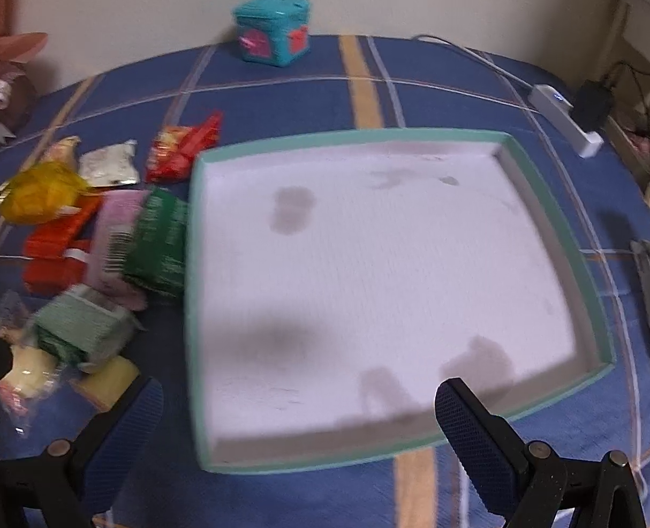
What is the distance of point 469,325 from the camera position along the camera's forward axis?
20.8 centimetres

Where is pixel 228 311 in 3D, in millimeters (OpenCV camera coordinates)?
(-63, 31, 209)

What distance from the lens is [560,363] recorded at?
19.4 centimetres

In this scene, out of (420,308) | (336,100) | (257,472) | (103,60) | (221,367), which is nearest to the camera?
(257,472)

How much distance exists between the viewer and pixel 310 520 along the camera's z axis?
14.8cm

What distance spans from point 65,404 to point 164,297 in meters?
0.118

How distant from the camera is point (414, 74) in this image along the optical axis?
0.358 m

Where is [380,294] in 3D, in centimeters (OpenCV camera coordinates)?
(3.7, 2.0, 21.7)

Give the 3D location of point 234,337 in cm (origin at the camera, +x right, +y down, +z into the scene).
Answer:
(-5.7, 4.7, 20.0)

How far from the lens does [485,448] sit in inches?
2.76

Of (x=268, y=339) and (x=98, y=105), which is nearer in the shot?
(x=268, y=339)

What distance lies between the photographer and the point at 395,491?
158mm

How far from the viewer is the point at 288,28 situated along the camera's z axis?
31.8 cm

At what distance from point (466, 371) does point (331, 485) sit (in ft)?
0.363

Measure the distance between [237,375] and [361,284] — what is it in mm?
100

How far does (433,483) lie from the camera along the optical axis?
160 millimetres

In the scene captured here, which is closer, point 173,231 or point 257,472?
point 257,472

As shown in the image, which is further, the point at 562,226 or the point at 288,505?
the point at 562,226

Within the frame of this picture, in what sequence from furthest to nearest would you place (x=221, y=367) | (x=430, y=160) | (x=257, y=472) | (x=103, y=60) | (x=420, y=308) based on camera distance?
(x=103, y=60), (x=430, y=160), (x=420, y=308), (x=221, y=367), (x=257, y=472)

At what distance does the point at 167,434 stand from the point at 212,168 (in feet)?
0.668

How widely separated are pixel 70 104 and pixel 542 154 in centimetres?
65.9

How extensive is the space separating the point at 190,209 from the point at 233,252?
4.4cm

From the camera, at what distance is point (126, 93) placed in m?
0.347
